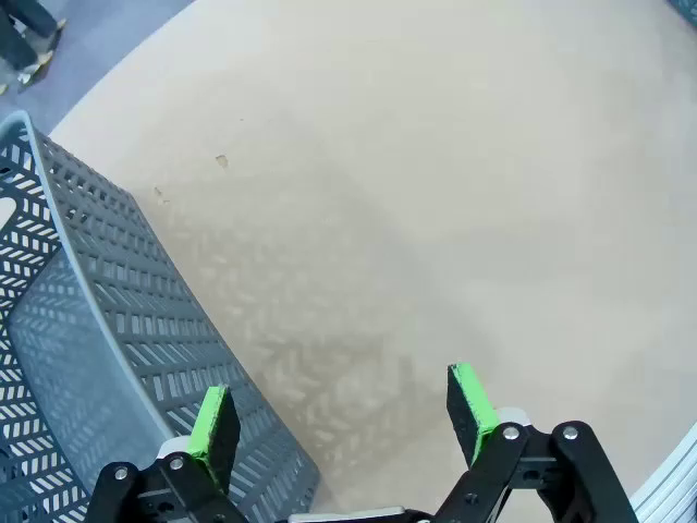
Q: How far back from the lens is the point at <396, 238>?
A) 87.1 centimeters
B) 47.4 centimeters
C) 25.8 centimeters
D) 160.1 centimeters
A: C
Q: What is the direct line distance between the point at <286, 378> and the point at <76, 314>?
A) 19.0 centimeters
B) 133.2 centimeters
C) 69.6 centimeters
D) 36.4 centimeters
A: A
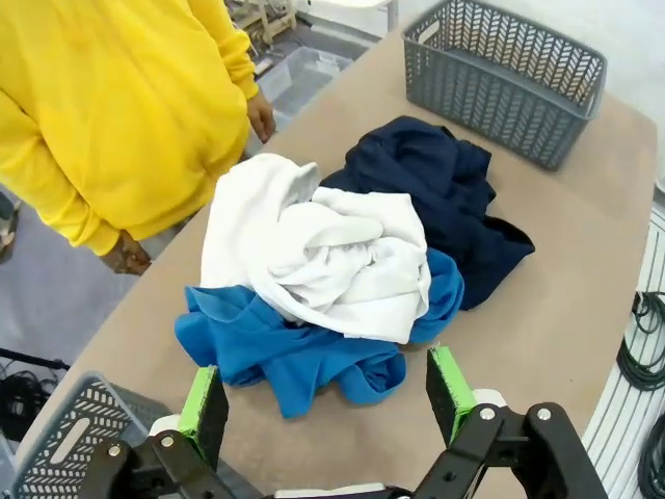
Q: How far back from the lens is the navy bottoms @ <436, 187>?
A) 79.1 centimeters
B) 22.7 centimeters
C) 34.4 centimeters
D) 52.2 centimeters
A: C
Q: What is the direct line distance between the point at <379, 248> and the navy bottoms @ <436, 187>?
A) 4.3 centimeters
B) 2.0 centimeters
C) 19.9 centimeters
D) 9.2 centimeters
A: D
